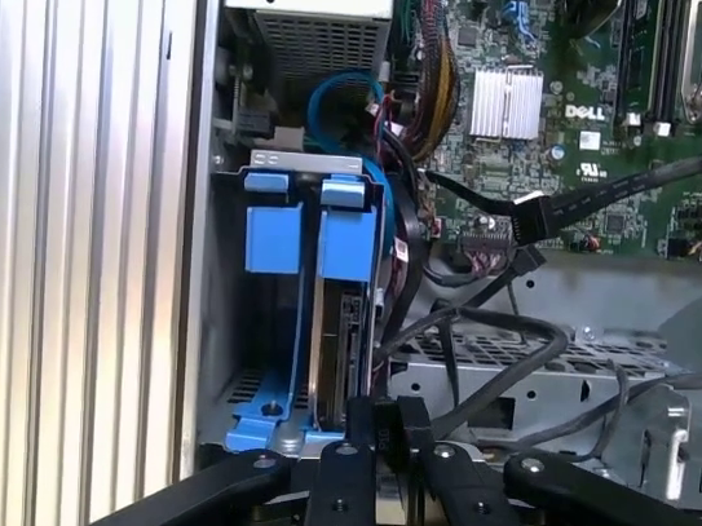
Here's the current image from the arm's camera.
distance from the motherboard @ x=603, y=62 to the surface at x=239, y=398 is roughly 30.6 cm
Comparing the surface at x=566, y=221 and the motherboard @ x=603, y=62, the more distant object is the motherboard @ x=603, y=62.
The distance between the lens and the surface at x=35, y=22 is 34.5 cm.
